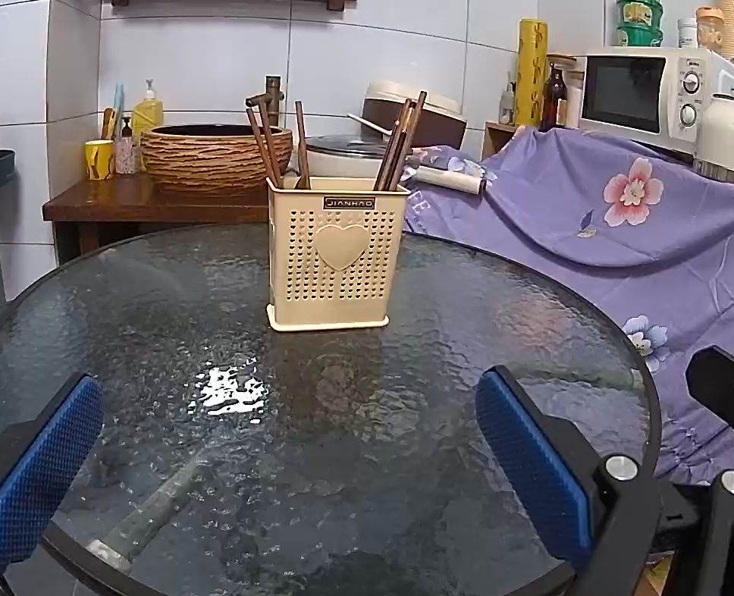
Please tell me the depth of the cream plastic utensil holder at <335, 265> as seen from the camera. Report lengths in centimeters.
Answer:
Approximately 47.9 cm.
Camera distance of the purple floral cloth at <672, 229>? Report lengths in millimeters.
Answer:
Approximately 770 mm.
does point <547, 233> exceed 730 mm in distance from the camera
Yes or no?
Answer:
Yes.
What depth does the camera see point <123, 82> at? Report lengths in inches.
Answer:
Approximately 45.0 in.
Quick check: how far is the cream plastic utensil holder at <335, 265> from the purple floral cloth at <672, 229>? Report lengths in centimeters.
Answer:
Approximately 70.9 cm.
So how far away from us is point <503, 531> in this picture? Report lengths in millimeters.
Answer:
Approximately 278 mm.
